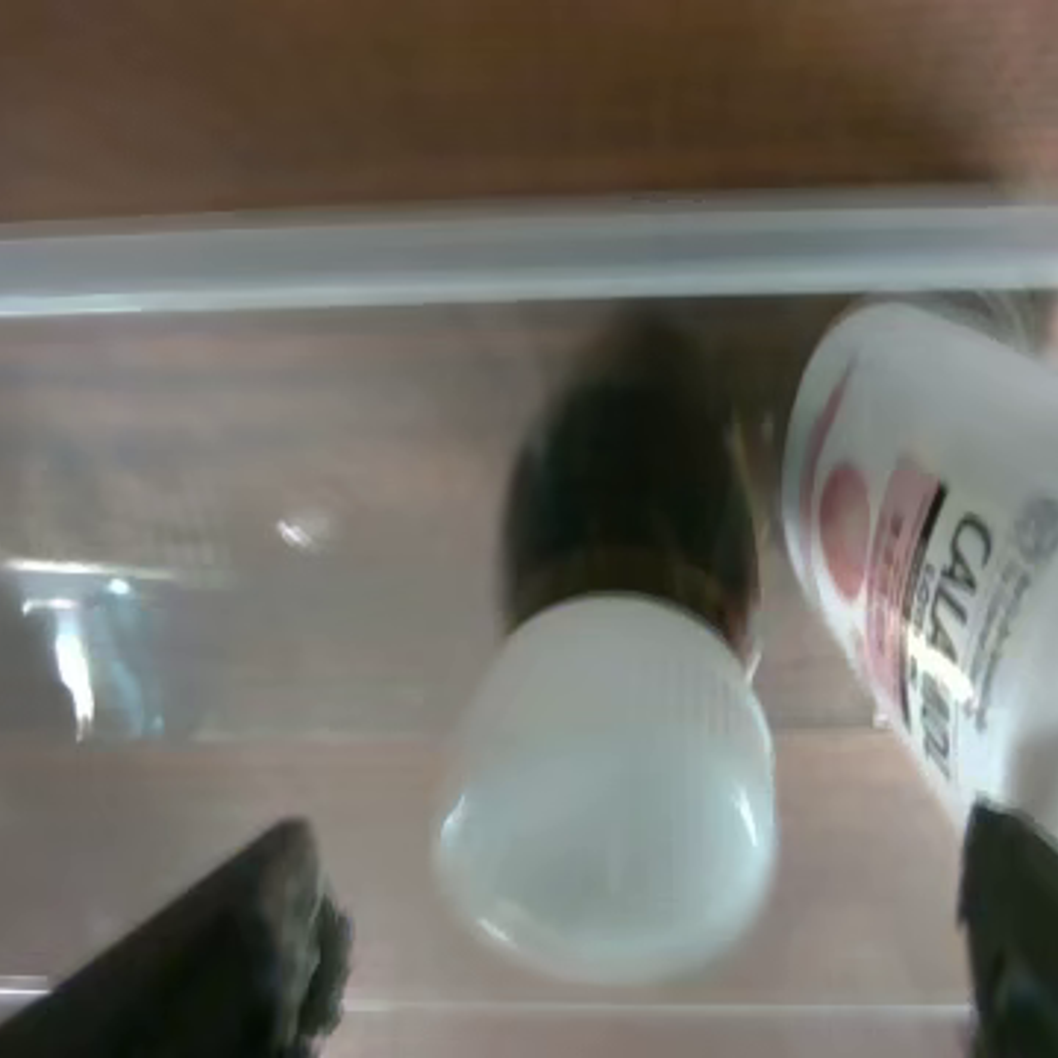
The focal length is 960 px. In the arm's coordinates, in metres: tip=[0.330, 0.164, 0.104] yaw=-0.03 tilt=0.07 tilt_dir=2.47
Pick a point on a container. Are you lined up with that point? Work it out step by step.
Container: at (183, 421)
Going straight down, the gripper lands at: (637, 487)
Offset right in the picture ≈ -0.096 m
Offset up in the picture ≈ 0.012 m
Picture right, in the arm's axes = (cos(yaw), sin(yaw)) = (cos(-0.03), sin(-0.03)) = (1.000, -0.030)
Picture up, in the arm's axes = (-sin(yaw), cos(yaw)) = (0.030, 1.000)
Move = offset right × picture right + offset up × picture up = -0.096 × (1.000, -0.030) + 0.012 × (0.030, 1.000) = (-0.096, 0.015) m
New position = tip + move = (0.330, 0.164) + (-0.096, 0.015) = (0.234, 0.179) m
Distance to move = √((-0.096)² + 0.015²) = 0.097 m
Lined up (within 0.02 m)? 0.097 ≥ 0.02, so no
